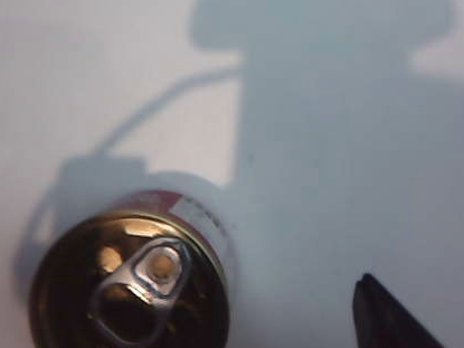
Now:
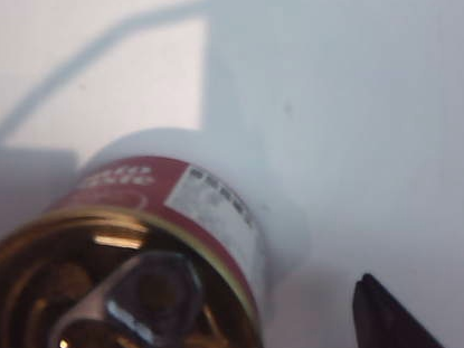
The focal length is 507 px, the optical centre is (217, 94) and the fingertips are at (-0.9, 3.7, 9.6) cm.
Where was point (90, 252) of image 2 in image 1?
[122, 240]
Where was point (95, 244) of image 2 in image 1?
[126, 234]
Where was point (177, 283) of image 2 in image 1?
[176, 259]
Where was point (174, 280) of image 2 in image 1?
[175, 257]
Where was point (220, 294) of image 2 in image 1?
[203, 267]
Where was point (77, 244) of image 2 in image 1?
[115, 234]
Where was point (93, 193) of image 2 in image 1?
[124, 204]
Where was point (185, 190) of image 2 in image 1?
[181, 207]
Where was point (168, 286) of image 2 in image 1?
[170, 261]
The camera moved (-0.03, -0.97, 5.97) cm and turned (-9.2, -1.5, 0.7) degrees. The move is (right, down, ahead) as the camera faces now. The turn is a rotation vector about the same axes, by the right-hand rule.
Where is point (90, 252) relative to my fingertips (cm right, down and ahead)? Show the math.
In image 1: (122, 240)
Lens distortion: small
With the camera's turn undone = (122, 240) rotated by (9.2, 1.5, -0.7) degrees = (140, 156)
Disparity in y = 156 - 252 = -96 px
Pixels from centre = 156 - 94 = 62 px
Depth = (focal length * move down - pixels from centre * move ahead) / disparity = (507 * (-0.97) - 62 * 5.97) / (-96) = (-491.79 - 370.14) / (-96) = -861.93 / (-96) = 9.0 cm
Right of the camera = (x - centre x) * depth / focal length = (90 - 217) * 9.0 / 507 = -2.3 cm
Down from the camera = (y - centre y) * depth / focal length = (252 - 94) * 9.0 / 507 = 2.8 cm
Offset = (right, down, depth) - fingertips = (-2.3, 2.8, 9.0) - (-0.9, 3.7, 9.6) = (-1.4, -0.9, -0.6) cm
Between the fingers? maybe
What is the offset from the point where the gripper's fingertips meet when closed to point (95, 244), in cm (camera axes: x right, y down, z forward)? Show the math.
In image 1: (126, 234)
Lens distortion: small
With the camera's turn undone = (126, 234) rotated by (9.2, 1.5, -0.7) degrees = (143, 150)
Disparity in y = 150 - 244 = -94 px
Pixels from centre = 150 - 94 = 56 px
Depth = (focal length * move down - pixels from centre * move ahead) / disparity = (507 * (-0.97) - 56 * 5.97) / (-94) = (-491.79 - 334.32) / (-94) = -826.11 / (-94) = 8.8 cm
Right of the camera = (x - centre x) * depth / focal length = (95 - 217) * 8.8 / 507 = -2.1 cm
Down from the camera = (y - centre y) * depth / focal length = (244 - 94) * 8.8 / 507 = 2.6 cm
Offset = (right, down, depth) - fingertips = (-2.1, 2.6, 8.8) - (-0.9, 3.7, 9.6) = (-1.2, -1.1, -0.8) cm
Between the fingers? maybe
